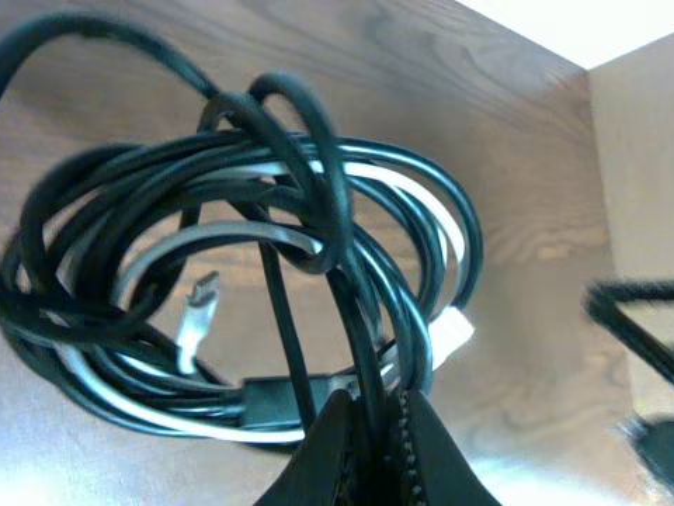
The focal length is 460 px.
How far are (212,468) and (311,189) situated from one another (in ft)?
0.978

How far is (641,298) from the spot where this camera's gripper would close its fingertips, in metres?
0.172

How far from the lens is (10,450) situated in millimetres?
271

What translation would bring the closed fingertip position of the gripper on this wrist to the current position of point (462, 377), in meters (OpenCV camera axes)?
(0.136, 0.108, 0.413)

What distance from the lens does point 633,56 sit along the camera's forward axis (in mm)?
746

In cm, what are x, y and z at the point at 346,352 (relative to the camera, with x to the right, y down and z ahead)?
(0.9, 8.9, 41.3)

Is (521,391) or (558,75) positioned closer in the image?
(521,391)

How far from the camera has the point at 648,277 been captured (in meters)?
0.747

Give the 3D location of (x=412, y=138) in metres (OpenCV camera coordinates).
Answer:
(0.084, -0.127, 0.503)

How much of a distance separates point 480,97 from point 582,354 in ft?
1.394

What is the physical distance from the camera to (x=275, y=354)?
0.374 m

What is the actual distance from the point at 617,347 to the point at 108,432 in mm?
795

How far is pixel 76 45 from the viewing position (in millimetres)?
314

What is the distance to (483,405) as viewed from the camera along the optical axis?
52.5 centimetres

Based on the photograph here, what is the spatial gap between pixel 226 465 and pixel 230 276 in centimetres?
13.9

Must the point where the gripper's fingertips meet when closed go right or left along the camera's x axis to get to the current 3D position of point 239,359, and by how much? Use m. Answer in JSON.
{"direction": "left", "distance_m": 0.081}

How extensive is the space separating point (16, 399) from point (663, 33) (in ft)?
3.112

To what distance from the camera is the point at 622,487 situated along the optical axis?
72.0 centimetres

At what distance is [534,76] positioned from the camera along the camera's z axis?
692 millimetres

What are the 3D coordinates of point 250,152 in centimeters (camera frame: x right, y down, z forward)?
(-1.9, -2.3, 10.5)

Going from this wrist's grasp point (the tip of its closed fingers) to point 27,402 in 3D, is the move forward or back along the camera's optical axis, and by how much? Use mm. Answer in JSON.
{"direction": "forward", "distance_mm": 183}

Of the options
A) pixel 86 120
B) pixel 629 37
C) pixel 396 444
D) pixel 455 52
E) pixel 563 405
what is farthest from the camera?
pixel 629 37

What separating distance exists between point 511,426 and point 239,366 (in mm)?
378

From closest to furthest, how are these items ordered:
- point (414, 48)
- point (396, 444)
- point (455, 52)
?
point (396, 444) < point (414, 48) < point (455, 52)

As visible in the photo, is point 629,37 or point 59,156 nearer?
point 59,156

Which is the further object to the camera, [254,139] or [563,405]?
[563,405]

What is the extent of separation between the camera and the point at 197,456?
32.9 cm
